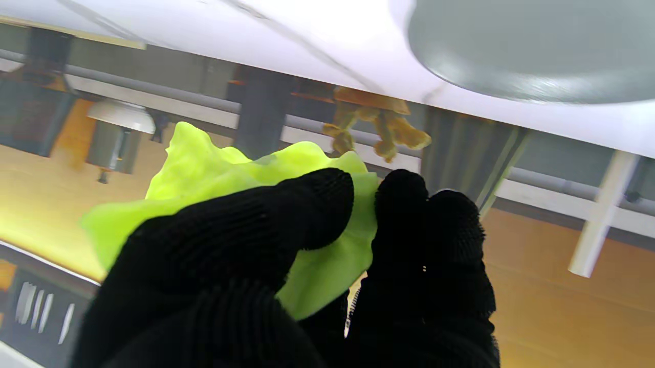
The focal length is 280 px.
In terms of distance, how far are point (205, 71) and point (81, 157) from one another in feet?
1.014

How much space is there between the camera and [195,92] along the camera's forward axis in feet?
1.615

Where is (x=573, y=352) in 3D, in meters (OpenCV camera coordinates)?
(0.366, 0.231, 0.390)

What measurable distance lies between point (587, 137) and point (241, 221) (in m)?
0.434

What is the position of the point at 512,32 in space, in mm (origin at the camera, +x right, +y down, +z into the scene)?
(121, -97, 170)

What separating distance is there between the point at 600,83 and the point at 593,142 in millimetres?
207

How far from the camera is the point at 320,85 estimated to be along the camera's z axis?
1.410 feet

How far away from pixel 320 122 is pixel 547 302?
1.374ft

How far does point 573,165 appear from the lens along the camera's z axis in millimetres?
361

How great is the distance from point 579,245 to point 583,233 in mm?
18

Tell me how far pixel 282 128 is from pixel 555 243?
429 millimetres

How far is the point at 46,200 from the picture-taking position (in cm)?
55.5

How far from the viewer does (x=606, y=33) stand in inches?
5.78

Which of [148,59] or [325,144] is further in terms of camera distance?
[148,59]

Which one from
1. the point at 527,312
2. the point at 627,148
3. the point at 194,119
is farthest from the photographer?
the point at 194,119

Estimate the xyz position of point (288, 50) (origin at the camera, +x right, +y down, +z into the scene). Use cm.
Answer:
(-3.5, -17.4, 34.6)

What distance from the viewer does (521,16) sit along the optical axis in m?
0.154

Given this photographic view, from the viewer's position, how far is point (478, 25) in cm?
17.3

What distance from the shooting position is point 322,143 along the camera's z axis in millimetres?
445

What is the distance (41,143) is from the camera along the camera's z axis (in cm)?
55.0

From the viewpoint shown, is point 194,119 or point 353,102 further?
point 194,119

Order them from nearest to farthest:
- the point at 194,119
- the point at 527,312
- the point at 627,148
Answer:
the point at 627,148 → the point at 527,312 → the point at 194,119

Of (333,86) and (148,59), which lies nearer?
(333,86)
